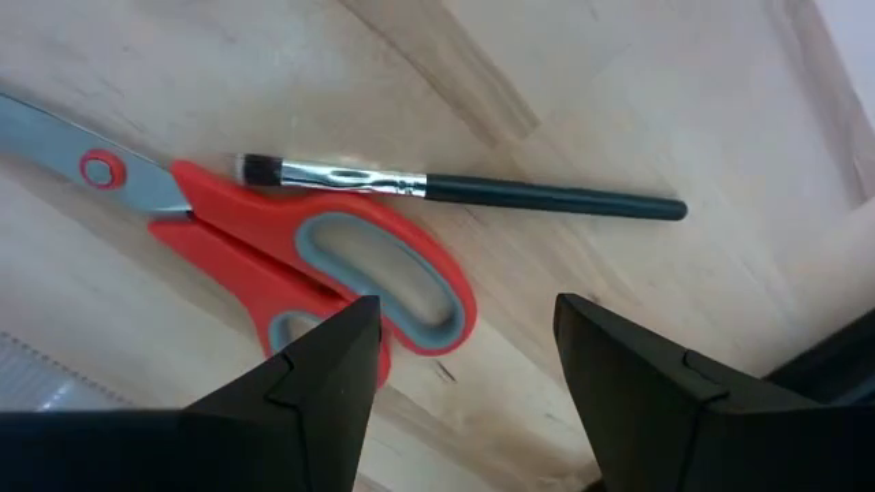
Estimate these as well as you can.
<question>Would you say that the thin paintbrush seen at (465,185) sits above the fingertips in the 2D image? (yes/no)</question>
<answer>Yes.</answer>
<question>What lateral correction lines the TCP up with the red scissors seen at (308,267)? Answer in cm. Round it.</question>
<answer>For the red scissors seen at (308,267): 5 cm to the left.</answer>
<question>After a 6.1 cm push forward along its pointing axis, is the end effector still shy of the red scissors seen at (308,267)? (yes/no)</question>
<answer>no</answer>
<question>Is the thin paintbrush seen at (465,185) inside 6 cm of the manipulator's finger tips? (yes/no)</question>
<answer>yes</answer>
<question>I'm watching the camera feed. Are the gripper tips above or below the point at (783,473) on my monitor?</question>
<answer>In the image, the gripper tips are above the point at (783,473).</answer>
